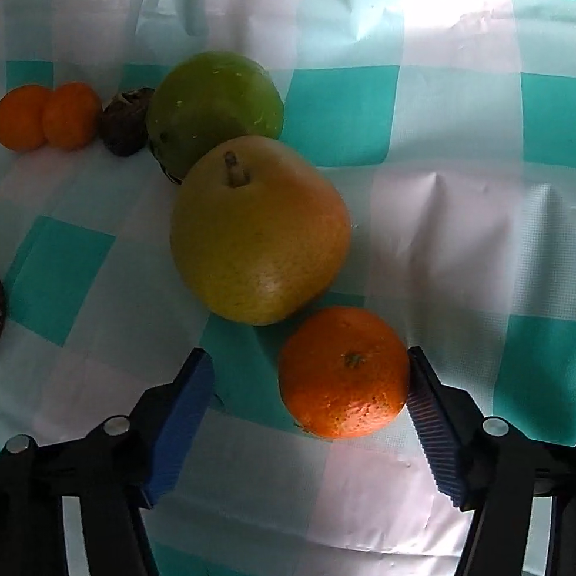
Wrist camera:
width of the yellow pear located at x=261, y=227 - 5 cm.
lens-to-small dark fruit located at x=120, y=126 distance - 16 cm.
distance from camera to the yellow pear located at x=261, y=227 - 9 cm.
